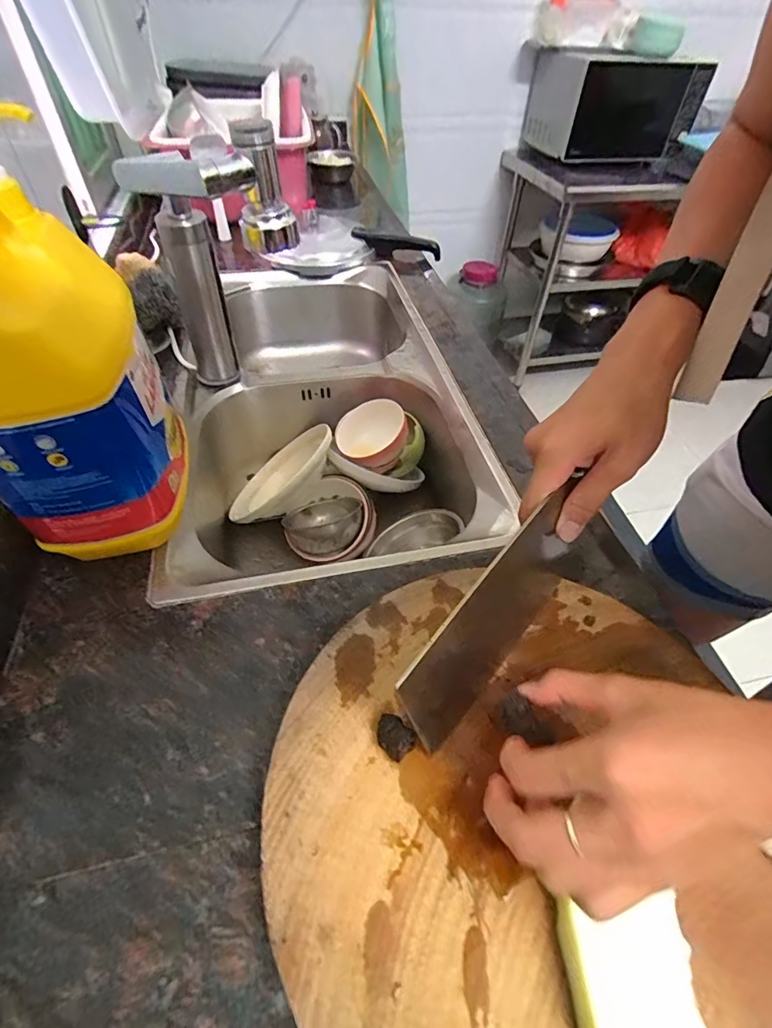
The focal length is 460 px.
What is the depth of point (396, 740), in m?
0.30
